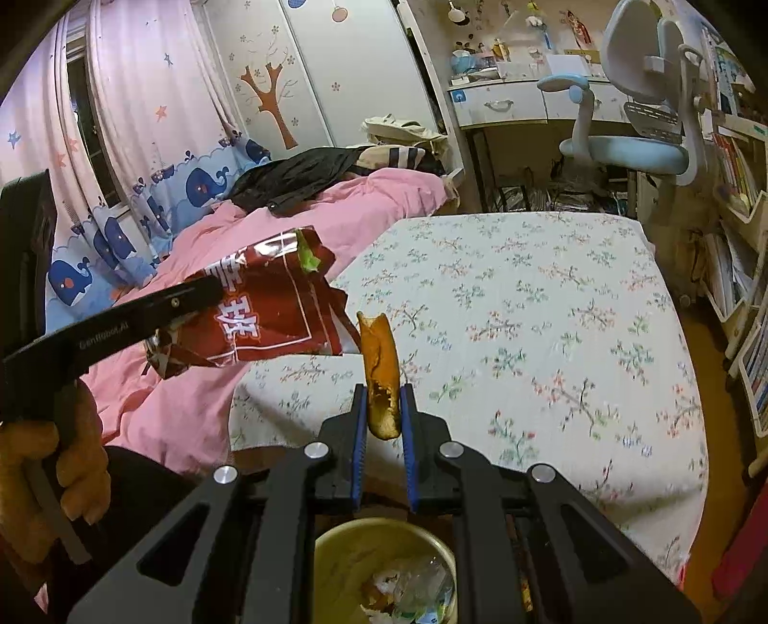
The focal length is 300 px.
[request] The orange-brown peel is how far from the camera in centimeters? Round it.
[reply] 12 cm
[request] Depth reading at the yellow-green bin in centimeters? Round it.
[reply] 40 cm
